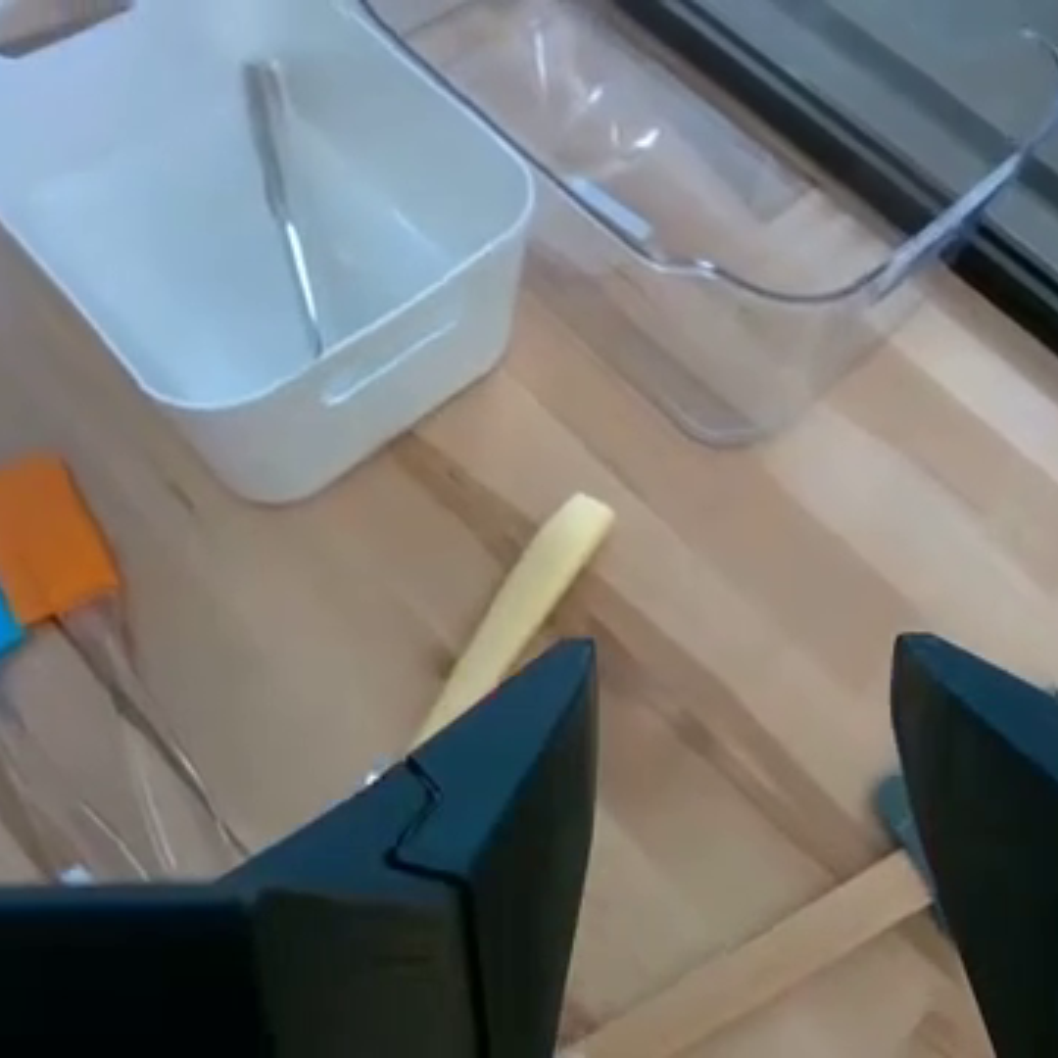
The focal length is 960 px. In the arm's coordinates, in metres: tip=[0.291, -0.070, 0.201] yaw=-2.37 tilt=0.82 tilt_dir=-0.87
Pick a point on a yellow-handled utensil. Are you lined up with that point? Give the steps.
Yellow-handled utensil: pixel (524, 601)
Where the gripper would land if lowered vertically: (658, 884)
Error right in the picture ≈ -0.047 m
Error up in the picture ≈ 0.088 m
Picture right, in the arm's axes = (cos(yaw), sin(yaw)) = (cos(-2.37), sin(-2.37)) = (-0.717, -0.697)
Picture up, in the arm's axes = (-sin(yaw), cos(yaw)) = (0.697, -0.717)
Move = error right · picture right + error up · picture up = -0.047 · (-0.717, -0.697) + 0.088 · (0.697, -0.717) = (0.095, -0.030) m
Target = tip + move = (0.291, -0.070) + (0.095, -0.030) = (0.386, -0.100) m
Length of the move = √(0.095² + (-0.030)²) = 0.100 m
Lined up (within 0.02 m)? 0.100 ≥ 0.02, so no
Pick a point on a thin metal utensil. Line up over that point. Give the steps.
Thin metal utensil: pixel (283, 201)
Where the gripper would land if lowered vertically: (658, 884)
Error right in the picture ≈ -0.159 m
Error up in the picture ≈ 0.259 m
Picture right, in the arm's axes = (cos(yaw), sin(yaw)) = (cos(-2.37), sin(-2.37)) = (-0.717, -0.697)
Picture up, in the arm's axes = (-sin(yaw), cos(yaw)) = (0.697, -0.717)
Move = error right · picture right + error up · picture up = -0.159 · (-0.717, -0.697) + 0.259 · (0.697, -0.717) = (0.295, -0.075) m
Target = tip + move = (0.291, -0.070) + (0.295, -0.075) = (0.586, -0.145) m
Length of the move = √(0.295² + (-0.075)²) = 0.304 m
Lined up before moving (within 0.02 m)? 0.304 ≥ 0.02, so no
